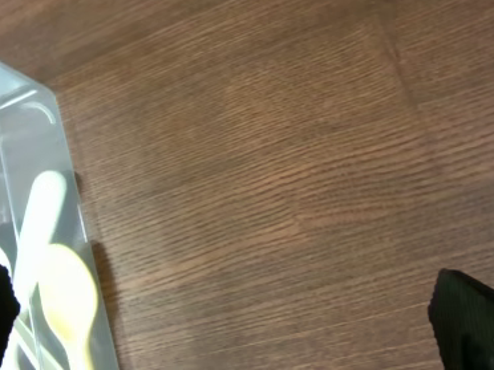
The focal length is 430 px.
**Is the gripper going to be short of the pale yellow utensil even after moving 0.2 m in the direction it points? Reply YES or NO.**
NO.

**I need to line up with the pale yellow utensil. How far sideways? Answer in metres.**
Left 0.087 m.

